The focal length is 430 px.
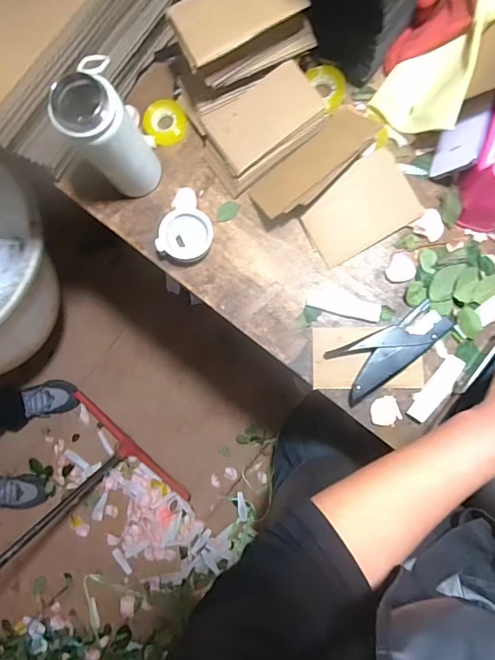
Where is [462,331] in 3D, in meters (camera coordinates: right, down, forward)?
(0.268, 0.001, 0.540)

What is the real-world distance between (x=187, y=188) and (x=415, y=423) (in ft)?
1.40

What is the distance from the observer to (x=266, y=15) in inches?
19.33

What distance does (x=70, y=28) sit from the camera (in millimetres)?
467

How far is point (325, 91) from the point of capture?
1.925 ft

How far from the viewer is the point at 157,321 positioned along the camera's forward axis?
1382mm

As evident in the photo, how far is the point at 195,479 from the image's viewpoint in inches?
53.39

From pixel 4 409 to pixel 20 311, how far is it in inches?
23.14

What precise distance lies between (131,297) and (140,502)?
642 millimetres

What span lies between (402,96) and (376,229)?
175mm

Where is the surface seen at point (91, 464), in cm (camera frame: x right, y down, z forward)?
(-50.6, 43.6, 140.6)

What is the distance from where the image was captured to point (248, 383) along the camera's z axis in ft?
4.43

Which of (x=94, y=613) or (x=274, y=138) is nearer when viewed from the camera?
(x=274, y=138)

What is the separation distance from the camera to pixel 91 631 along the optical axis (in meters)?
1.36

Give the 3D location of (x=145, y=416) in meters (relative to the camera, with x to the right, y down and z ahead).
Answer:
(-0.331, 0.278, 1.398)

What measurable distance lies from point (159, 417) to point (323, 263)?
983 millimetres

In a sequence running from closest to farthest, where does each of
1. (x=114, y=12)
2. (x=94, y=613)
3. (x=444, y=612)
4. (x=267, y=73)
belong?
(x=444, y=612) → (x=114, y=12) → (x=267, y=73) → (x=94, y=613)

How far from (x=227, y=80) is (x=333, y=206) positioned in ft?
0.67

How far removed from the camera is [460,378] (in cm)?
54.0

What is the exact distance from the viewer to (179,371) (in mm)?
1406

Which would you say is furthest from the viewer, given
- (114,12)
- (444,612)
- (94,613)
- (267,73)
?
(94,613)

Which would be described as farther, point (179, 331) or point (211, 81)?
point (179, 331)
